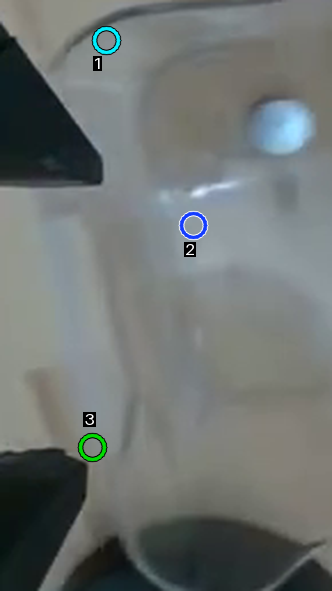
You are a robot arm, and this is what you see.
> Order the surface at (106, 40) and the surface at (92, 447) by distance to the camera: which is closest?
the surface at (106, 40)
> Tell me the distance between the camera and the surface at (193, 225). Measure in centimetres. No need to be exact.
about 29 centimetres
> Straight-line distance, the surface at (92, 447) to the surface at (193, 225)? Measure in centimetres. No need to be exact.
about 11 centimetres
